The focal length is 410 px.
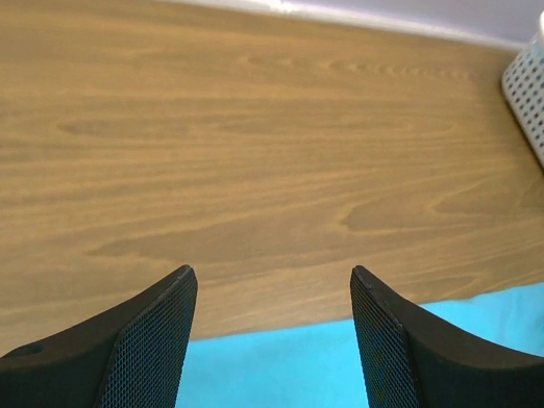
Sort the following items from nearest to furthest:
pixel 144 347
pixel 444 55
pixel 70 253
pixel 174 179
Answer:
pixel 144 347 → pixel 70 253 → pixel 174 179 → pixel 444 55

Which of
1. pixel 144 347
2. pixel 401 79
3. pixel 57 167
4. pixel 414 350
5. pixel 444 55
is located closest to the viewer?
pixel 414 350

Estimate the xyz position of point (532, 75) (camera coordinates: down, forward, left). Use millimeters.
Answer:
(-154, 479, -311)

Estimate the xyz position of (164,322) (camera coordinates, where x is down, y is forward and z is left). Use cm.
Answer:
(3.2, 11.1, 2.9)

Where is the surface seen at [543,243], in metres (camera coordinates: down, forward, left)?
(0.042, 0.424, -0.293)

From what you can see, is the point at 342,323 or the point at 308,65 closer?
the point at 342,323

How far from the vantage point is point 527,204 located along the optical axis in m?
0.44

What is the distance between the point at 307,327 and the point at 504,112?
0.41 m

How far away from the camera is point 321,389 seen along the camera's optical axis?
0.867 ft

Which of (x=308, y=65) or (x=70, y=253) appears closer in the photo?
(x=70, y=253)

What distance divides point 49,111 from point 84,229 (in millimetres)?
91

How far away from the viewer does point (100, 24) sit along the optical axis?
33.8cm

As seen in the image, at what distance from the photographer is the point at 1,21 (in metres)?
0.31

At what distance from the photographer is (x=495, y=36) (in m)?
0.59

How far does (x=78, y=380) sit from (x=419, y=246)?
1.088 feet

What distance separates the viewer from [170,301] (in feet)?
0.38

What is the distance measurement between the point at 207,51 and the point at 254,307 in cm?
22.9

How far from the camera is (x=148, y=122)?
31.2 centimetres

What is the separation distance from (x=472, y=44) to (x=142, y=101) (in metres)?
0.47

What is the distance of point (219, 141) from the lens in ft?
1.08

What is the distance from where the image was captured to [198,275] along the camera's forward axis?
0.27 m

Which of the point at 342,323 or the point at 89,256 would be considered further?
the point at 342,323

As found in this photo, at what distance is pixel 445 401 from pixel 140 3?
0.39 meters
